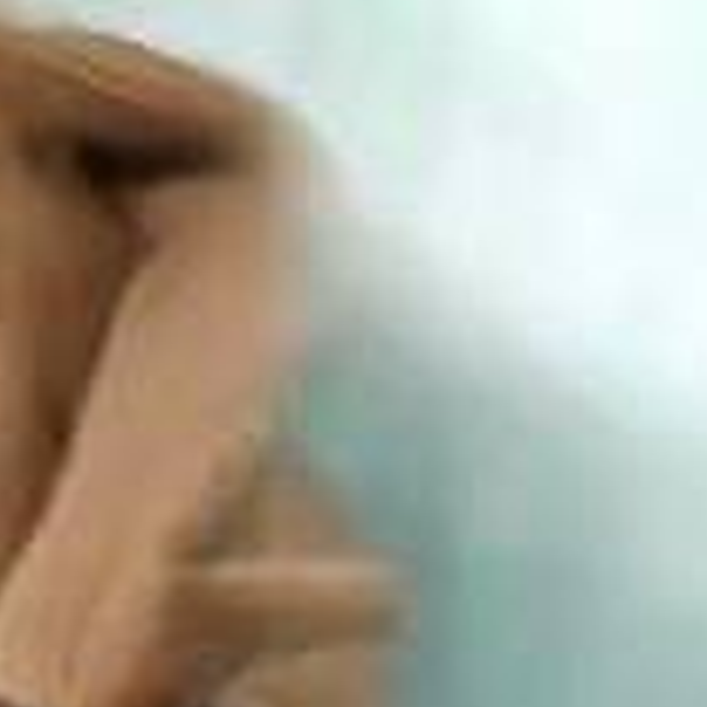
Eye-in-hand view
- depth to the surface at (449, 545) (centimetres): 32.8
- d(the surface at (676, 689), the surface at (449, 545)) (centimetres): 5.1
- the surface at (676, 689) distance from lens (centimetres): 31.5
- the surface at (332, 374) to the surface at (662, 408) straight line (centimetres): 6.9
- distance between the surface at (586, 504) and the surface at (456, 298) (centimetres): 4.8
